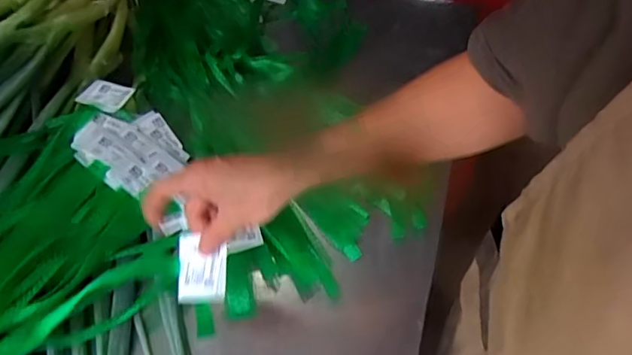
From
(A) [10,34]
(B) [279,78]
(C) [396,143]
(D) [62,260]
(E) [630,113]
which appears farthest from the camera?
(B) [279,78]

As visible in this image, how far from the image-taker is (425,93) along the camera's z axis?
376mm

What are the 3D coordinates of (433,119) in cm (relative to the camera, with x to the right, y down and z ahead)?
(9.1, -4.5, 37.4)

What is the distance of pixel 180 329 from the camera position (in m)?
0.455

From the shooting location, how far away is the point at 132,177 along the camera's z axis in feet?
1.739

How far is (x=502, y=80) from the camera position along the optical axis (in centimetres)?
35.2

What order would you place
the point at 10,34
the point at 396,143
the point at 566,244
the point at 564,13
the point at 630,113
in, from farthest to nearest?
the point at 10,34
the point at 396,143
the point at 564,13
the point at 566,244
the point at 630,113

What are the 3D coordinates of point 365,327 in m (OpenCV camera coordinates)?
(0.050, 0.153, 0.492)

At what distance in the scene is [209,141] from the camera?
0.632m

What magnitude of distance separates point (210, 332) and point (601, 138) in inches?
15.08

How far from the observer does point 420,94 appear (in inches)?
14.77

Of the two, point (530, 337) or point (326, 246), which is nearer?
point (530, 337)

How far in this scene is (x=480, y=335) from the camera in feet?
1.238

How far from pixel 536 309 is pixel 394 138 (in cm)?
17.9

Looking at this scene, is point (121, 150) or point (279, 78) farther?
point (279, 78)

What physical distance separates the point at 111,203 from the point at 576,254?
0.439 m

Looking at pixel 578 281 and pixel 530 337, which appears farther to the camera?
pixel 530 337

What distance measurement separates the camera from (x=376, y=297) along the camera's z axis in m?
0.509

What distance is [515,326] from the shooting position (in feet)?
0.843

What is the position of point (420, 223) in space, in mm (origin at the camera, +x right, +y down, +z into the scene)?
(120, 52, 555)

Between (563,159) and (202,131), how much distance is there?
0.497 m

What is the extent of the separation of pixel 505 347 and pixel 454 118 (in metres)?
0.177

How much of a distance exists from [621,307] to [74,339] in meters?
0.420
